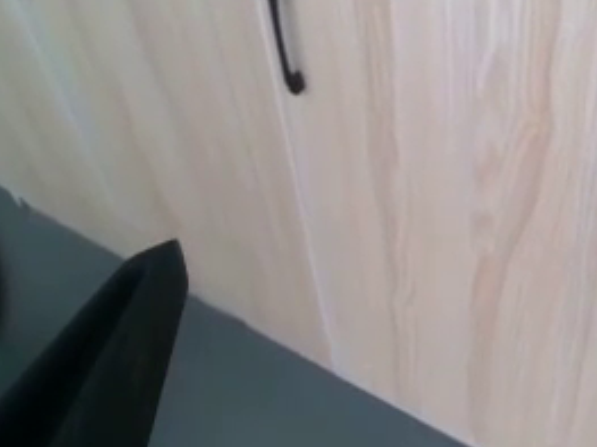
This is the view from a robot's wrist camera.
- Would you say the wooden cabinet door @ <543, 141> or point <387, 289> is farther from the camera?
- point <387, 289>
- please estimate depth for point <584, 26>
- 48.8 centimeters
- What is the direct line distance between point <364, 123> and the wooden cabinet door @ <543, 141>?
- 17.0 centimeters
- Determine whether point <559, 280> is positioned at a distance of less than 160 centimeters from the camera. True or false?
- true
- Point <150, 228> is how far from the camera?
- 107.4 centimeters
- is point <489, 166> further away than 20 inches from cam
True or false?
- true
